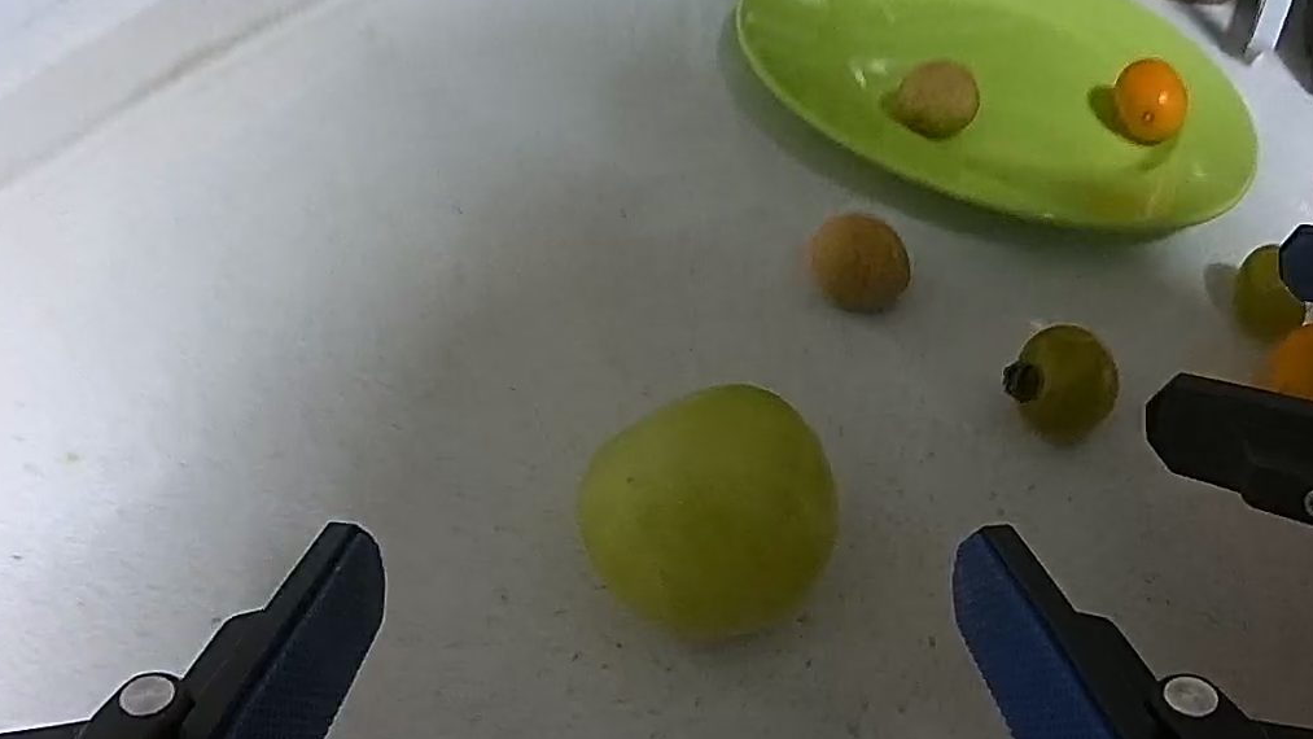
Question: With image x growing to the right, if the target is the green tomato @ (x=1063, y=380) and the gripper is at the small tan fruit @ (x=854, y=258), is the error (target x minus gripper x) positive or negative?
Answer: positive

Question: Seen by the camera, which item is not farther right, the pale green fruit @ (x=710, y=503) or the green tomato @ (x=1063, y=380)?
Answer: the pale green fruit

